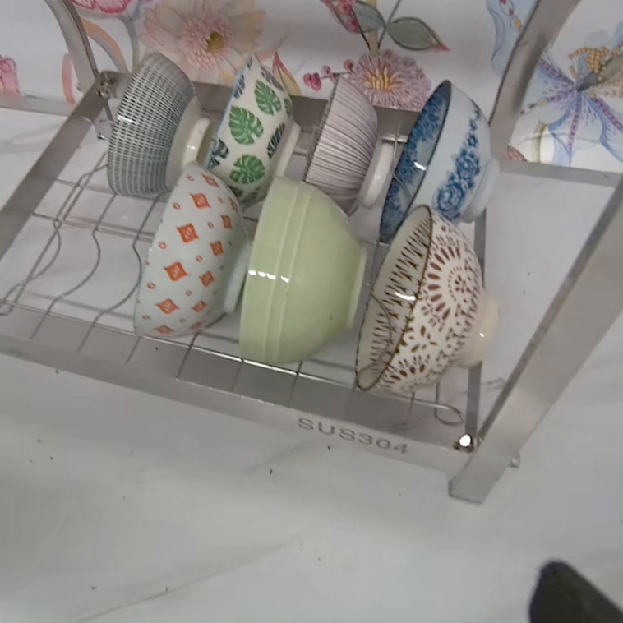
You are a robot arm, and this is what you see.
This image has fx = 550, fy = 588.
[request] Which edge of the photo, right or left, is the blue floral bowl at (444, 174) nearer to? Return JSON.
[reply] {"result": "right"}
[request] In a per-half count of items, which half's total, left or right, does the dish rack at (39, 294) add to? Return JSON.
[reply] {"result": "left"}
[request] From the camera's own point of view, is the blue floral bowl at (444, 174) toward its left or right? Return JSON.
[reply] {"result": "right"}
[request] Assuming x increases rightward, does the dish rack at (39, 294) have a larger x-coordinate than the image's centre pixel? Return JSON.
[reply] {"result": "no"}
